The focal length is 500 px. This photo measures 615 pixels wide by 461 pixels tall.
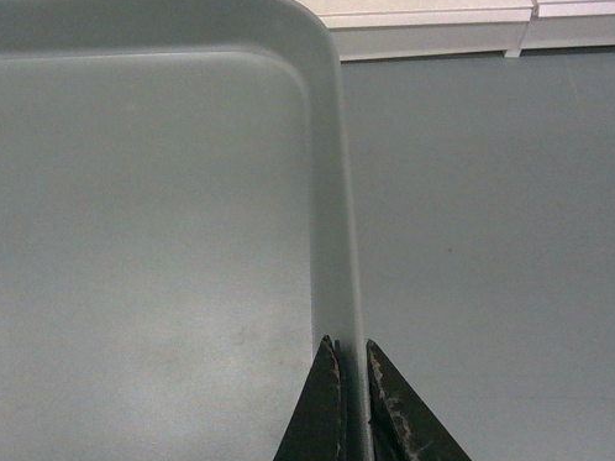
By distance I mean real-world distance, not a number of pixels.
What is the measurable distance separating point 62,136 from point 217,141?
0.143 feet

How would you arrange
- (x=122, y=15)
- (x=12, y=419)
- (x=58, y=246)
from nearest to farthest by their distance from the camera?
(x=12, y=419)
(x=58, y=246)
(x=122, y=15)

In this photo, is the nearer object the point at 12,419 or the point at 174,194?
the point at 12,419

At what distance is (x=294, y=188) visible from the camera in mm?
132

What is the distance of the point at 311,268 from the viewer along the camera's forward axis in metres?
0.116

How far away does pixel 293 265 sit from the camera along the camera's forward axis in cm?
11.8

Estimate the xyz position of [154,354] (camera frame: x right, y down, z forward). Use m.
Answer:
(-0.033, 0.027, 0.107)

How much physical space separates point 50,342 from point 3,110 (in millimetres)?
73

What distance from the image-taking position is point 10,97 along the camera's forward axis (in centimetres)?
14.1

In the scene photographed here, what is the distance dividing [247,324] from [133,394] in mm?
28

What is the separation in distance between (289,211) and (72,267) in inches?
2.14

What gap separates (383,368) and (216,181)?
0.230ft

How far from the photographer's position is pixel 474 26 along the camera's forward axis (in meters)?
1.318

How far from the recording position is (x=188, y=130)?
13.8cm

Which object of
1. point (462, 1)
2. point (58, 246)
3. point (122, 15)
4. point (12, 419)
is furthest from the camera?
point (462, 1)

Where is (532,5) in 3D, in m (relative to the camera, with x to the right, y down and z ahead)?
(0.570, -0.570, 1.273)

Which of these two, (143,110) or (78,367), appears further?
(143,110)

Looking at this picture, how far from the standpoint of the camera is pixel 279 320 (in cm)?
10.9

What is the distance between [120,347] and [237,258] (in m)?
0.033

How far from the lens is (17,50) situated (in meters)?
0.146

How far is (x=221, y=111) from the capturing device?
13.9cm

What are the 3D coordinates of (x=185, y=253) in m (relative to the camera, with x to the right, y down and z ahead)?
(-0.030, 0.006, 0.120)

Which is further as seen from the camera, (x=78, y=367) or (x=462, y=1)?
(x=462, y=1)
